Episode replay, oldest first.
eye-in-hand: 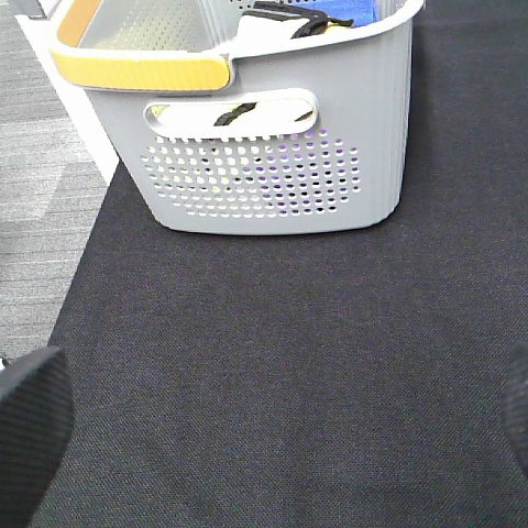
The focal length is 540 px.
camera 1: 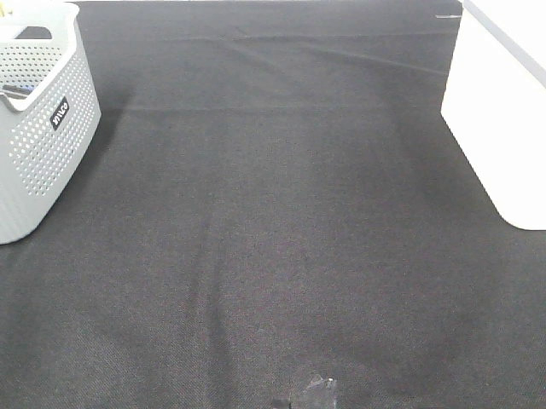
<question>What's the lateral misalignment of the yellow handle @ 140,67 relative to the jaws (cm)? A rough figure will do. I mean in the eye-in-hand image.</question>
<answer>left: 9 centimeters</answer>
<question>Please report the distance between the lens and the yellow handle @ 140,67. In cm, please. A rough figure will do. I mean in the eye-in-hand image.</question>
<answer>34 centimeters</answer>
